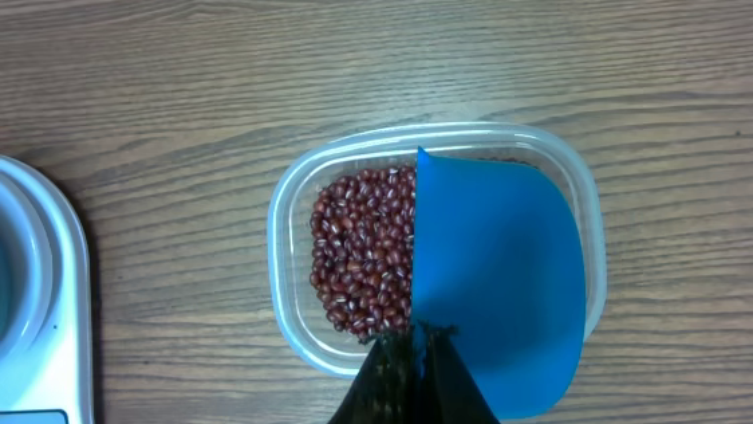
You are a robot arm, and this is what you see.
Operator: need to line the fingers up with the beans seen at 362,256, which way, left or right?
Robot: left
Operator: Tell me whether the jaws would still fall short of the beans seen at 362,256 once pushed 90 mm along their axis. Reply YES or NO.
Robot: YES
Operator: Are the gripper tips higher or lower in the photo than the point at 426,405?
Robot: higher
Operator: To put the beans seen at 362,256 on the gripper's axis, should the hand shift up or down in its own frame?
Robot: down
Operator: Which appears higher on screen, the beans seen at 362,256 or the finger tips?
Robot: the beans seen at 362,256
